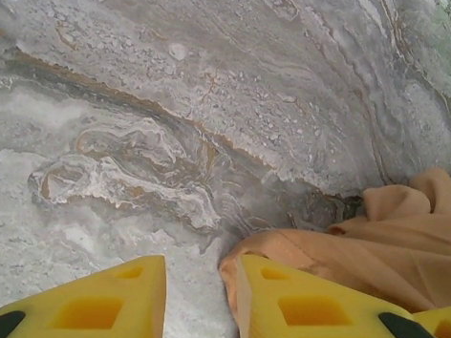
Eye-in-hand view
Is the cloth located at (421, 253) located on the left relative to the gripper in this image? no
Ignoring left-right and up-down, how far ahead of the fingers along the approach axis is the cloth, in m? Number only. 0.083
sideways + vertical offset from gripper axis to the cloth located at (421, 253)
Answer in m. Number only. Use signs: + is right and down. (0.117, 0.070)
